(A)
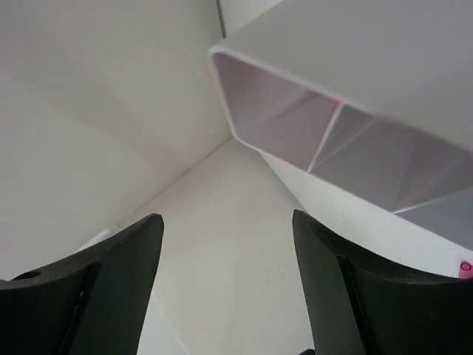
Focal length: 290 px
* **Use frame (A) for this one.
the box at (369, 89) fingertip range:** 3.5 inches
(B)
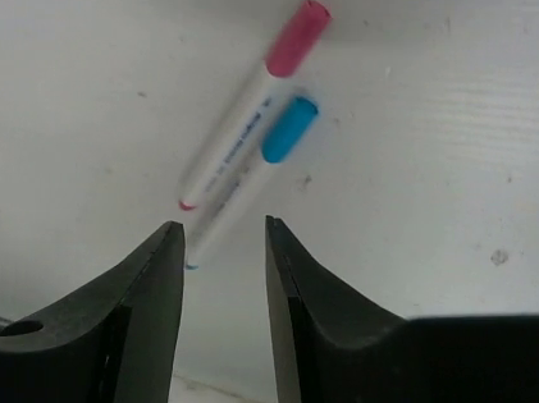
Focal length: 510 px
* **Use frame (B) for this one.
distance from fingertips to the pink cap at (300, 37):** 3.4 inches
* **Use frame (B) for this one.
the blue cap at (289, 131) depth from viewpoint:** 8.5 inches
